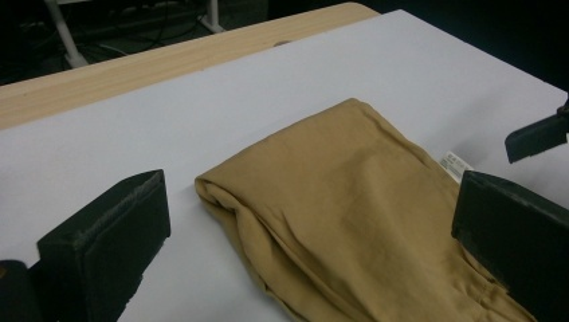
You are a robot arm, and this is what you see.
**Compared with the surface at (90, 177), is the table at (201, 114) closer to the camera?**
no

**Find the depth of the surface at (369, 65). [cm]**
37.8

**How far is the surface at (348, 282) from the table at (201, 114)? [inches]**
7.7

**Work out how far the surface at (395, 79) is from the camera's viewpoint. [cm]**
36.4

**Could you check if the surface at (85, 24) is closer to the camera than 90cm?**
no

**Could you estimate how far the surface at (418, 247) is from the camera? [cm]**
19.5

